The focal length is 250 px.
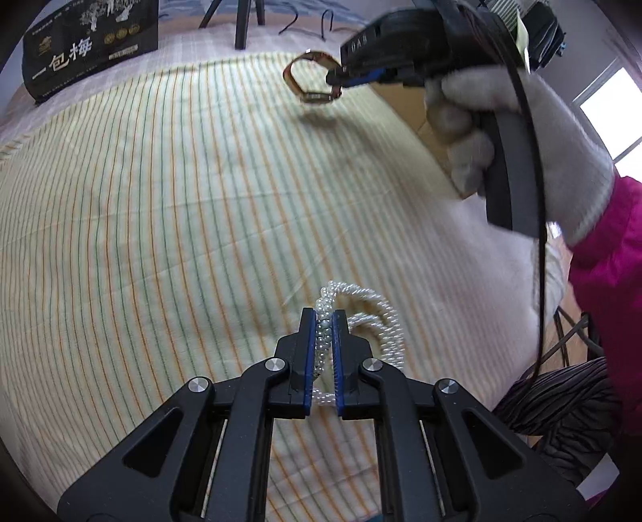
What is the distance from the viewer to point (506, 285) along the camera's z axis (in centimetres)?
23.1

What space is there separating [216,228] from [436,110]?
15.9 cm

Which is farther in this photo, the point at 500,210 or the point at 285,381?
the point at 500,210

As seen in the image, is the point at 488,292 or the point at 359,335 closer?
the point at 359,335

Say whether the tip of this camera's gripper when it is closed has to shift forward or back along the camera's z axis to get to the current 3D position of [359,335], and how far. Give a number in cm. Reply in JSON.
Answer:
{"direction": "forward", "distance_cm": 2.7}

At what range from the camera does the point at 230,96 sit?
197 millimetres

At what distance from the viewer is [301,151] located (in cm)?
19.6

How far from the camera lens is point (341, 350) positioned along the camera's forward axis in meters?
0.090

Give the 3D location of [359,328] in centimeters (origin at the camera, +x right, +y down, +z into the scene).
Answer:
(2.5, 5.0, 15.8)

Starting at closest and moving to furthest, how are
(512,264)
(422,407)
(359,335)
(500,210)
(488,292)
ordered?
1. (422,407)
2. (500,210)
3. (359,335)
4. (488,292)
5. (512,264)

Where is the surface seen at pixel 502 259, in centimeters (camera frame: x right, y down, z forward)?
(22.1, 0.7, 24.4)

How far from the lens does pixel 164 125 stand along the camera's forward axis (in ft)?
0.537

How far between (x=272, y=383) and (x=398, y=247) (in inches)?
5.99

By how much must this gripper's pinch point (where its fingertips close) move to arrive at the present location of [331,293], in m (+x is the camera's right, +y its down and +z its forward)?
(0.006, -0.010, 0.023)

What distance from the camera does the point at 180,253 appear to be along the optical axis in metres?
0.138

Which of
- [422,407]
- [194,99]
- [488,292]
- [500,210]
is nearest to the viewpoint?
[422,407]

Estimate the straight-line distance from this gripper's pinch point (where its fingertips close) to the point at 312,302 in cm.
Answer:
2.7

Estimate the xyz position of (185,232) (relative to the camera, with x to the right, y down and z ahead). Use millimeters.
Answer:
(-88, -13, 144)

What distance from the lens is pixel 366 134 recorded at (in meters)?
0.232

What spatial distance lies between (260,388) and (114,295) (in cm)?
12.3

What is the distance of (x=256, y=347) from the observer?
0.137 m

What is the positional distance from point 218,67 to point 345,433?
372mm

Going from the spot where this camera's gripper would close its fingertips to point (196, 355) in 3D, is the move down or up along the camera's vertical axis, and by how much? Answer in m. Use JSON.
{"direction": "down", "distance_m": 0.025}

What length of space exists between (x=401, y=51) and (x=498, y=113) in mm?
69

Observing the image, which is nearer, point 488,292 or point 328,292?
point 328,292

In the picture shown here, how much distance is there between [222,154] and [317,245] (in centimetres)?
10.4

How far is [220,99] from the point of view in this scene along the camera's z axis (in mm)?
192
